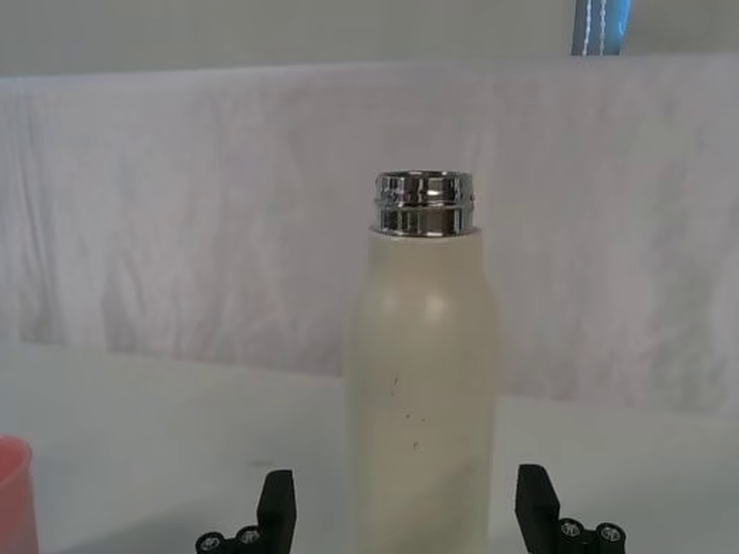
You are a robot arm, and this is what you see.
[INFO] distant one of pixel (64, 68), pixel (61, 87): pixel (64, 68)
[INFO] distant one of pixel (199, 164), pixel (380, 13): pixel (380, 13)
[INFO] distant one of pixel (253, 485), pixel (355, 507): pixel (253, 485)
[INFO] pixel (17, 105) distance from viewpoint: 684 mm
